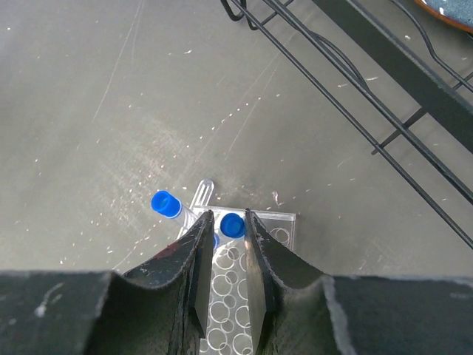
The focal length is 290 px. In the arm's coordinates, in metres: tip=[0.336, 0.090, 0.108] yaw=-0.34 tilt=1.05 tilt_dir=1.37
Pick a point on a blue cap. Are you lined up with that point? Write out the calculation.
Blue cap: pixel (232, 225)
Going straight down, the gripper lands at: (229, 219)
Gap right in the picture ≈ 0.005 m
Gap up in the picture ≈ -0.002 m
Picture right, in the arm's axes = (cos(yaw), sin(yaw)) = (cos(-0.34), sin(-0.34)) = (0.943, -0.333)
Picture up, in the arm's axes = (-sin(yaw), cos(yaw)) = (0.333, 0.943)
Move = gap right × picture right + gap up × picture up = 0.005 × (0.943, -0.333) + (-0.002) × (0.333, 0.943) = (0.004, -0.004) m
New position = tip + move = (0.336, 0.090) + (0.004, -0.004) = (0.340, 0.086) m
Distance to move = √(0.004² + (-0.004)²) = 0.006 m
Lined up (within 0.02 m)? 0.006 < 0.02, so yes
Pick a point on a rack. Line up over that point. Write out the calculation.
Rack: pixel (439, 100)
Going straight down, the gripper lands at: (229, 219)
Gap right in the picture ≈ 0.075 m
Gap up in the picture ≈ 0.031 m
Picture right, in the arm's axes = (cos(yaw), sin(yaw)) = (cos(-0.34), sin(-0.34)) = (0.943, -0.333)
Picture up, in the arm's axes = (-sin(yaw), cos(yaw)) = (0.333, 0.943)
Move = gap right × picture right + gap up × picture up = 0.075 × (0.943, -0.333) + 0.031 × (0.333, 0.943) = (0.081, 0.004) m
New position = tip + move = (0.336, 0.090) + (0.081, 0.004) = (0.417, 0.094) m
Distance to move = √(0.081² + 0.004²) = 0.081 m
Already lined up (within 0.02 m)? 0.081 ≥ 0.02, so no
